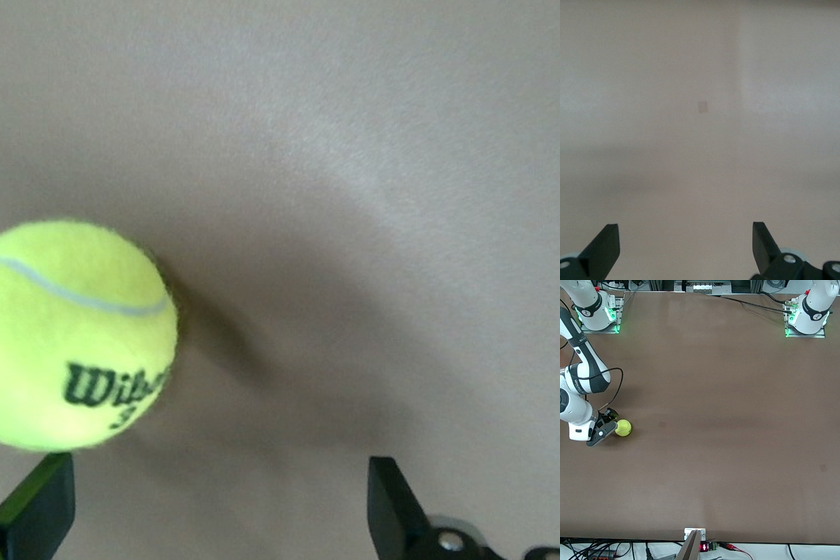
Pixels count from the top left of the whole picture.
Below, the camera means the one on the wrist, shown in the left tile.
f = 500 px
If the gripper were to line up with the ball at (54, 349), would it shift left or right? Left.
